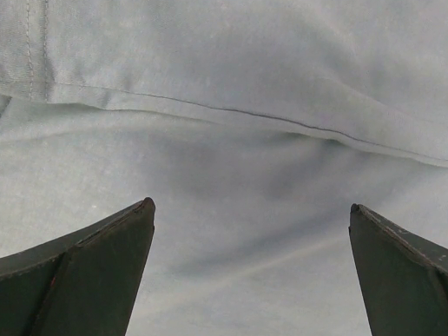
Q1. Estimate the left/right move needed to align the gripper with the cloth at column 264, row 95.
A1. right by 0.5 centimeters

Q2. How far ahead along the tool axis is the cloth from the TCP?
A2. around 7.7 centimeters

